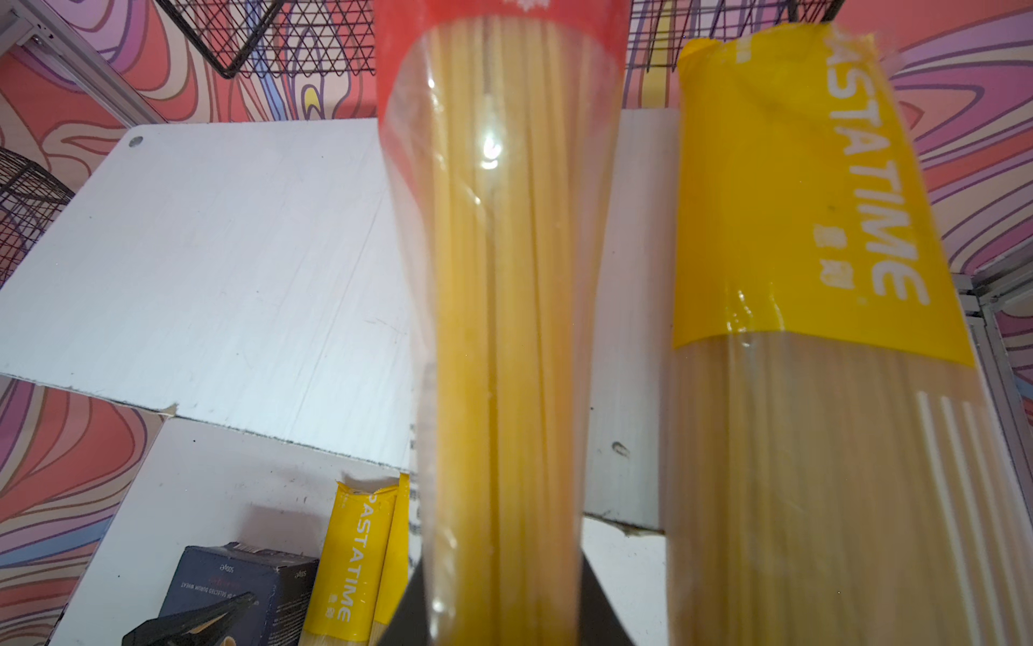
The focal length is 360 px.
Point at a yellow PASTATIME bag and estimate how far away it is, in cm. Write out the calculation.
Location: (342, 604)
Edge pixels: (321, 556), (382, 568)
Apparent span = sqrt((382 - 321)^2 + (568 - 556)^2) = 62 px
True span ≈ 7.9 cm
Depth = focal length * true span / apparent span = 360 * 7.9 / 62 = 45.9 cm
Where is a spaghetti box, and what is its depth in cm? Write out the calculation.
Location: (217, 573)
Edge pixels: (173, 578), (307, 608)
Apparent span = sqrt((307 - 173)^2 + (608 - 578)^2) = 137 px
True span ≈ 15.8 cm
Depth = focal length * true span / apparent span = 360 * 15.8 / 137 = 41.5 cm
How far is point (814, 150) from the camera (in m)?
0.132
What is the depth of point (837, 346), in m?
0.103
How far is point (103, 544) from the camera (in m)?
0.533
